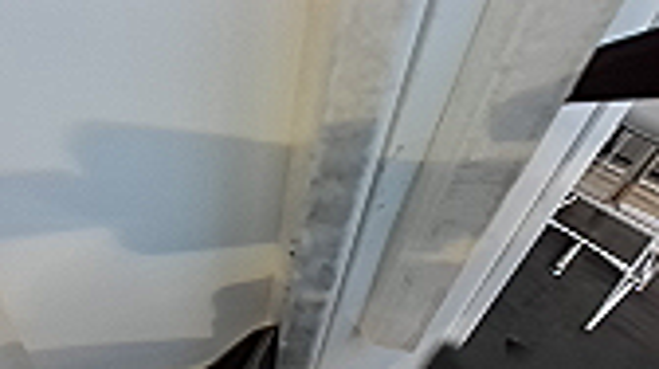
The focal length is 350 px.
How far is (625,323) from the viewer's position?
4.732ft

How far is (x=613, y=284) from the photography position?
1.638m

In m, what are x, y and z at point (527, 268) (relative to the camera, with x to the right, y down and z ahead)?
(0.958, 0.351, 1.652)

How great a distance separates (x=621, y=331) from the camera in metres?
1.409

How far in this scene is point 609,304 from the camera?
151.7 centimetres

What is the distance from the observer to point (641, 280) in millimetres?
1660

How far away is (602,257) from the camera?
1.811 m

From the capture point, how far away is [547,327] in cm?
137.4

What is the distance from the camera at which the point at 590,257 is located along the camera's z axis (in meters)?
1.786

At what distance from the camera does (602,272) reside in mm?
1689

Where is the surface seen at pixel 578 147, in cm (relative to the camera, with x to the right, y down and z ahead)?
(23.5, -4.4, 32.3)
